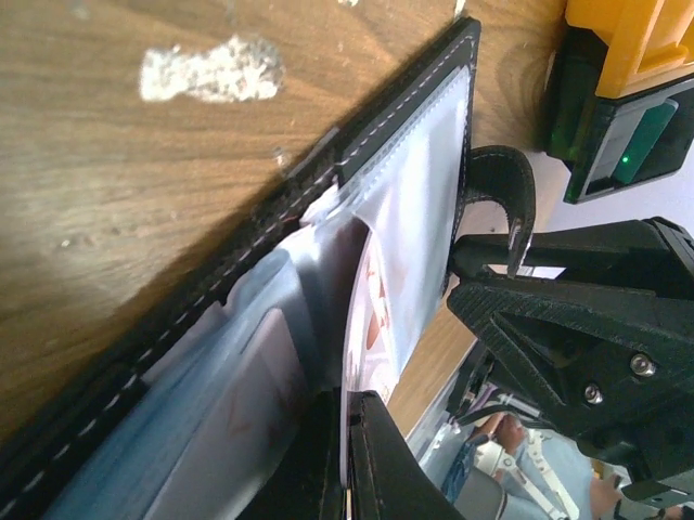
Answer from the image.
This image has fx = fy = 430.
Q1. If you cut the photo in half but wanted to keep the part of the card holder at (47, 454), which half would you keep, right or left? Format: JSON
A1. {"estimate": "left"}

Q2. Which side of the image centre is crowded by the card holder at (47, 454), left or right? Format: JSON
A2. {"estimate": "left"}

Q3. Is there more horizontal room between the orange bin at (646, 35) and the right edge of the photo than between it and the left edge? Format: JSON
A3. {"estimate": "no"}

